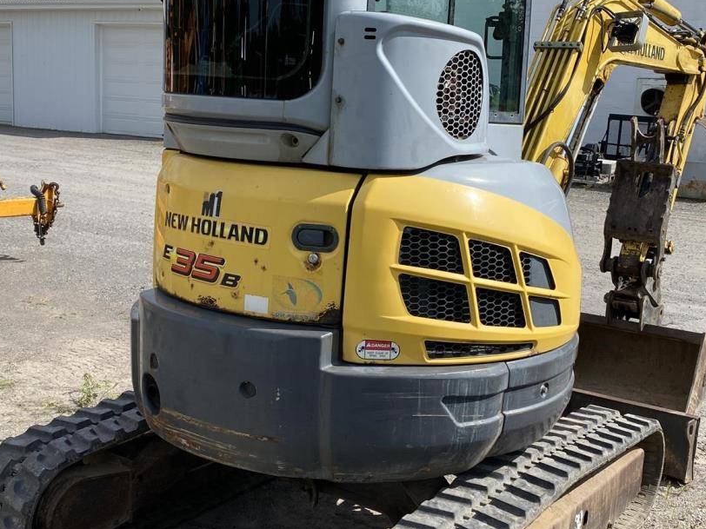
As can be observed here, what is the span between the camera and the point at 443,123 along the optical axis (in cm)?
364

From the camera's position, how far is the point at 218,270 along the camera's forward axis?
12.0 feet

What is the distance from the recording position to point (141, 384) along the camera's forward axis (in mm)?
3951

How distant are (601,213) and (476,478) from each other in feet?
38.4

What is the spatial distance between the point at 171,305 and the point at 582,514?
194 cm

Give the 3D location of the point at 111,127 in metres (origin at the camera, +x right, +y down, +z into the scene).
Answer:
(-6.22, -3.54, 25.87)

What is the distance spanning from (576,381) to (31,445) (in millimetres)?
3497

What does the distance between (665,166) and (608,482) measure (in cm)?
219

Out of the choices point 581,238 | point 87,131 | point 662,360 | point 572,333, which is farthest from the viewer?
point 87,131

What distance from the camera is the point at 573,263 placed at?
408 centimetres

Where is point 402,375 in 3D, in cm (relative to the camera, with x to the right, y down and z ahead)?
(17, 39, 353)

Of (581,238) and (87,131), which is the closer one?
(581,238)

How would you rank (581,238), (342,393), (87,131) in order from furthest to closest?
(87,131), (581,238), (342,393)

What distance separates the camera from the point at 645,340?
251 inches

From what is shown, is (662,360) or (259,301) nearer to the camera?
(259,301)

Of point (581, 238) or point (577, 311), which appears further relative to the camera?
point (581, 238)

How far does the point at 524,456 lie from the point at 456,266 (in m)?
1.09

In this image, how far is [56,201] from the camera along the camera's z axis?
32.4ft

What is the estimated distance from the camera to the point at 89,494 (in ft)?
14.2

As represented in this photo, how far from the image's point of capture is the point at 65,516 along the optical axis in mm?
4231

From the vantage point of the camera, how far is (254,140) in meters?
3.60

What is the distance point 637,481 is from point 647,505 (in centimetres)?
21

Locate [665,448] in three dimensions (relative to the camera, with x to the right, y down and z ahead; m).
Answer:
(1.64, 0.97, 5.36)
